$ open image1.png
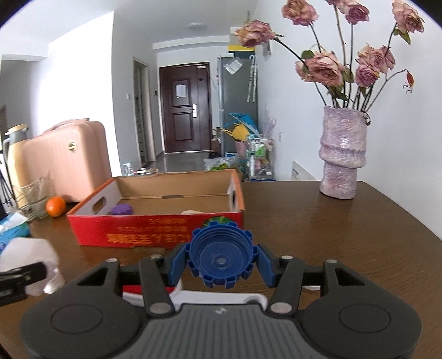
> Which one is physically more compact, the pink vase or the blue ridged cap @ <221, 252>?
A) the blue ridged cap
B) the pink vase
A)
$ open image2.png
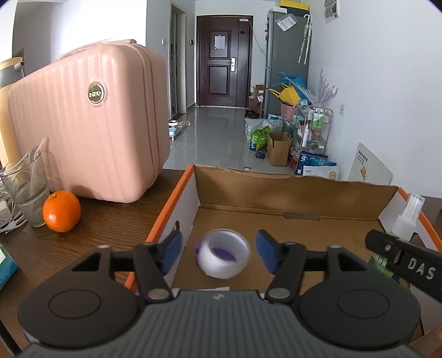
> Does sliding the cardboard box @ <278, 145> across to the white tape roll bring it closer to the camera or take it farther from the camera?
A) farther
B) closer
B)
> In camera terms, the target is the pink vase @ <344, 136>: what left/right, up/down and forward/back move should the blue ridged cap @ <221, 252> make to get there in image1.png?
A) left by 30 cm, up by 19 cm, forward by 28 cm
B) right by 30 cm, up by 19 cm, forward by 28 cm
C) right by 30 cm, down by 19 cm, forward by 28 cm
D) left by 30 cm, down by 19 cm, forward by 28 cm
B)
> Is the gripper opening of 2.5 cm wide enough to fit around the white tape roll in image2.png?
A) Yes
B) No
B)
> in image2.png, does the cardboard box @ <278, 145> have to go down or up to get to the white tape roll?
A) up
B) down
B)
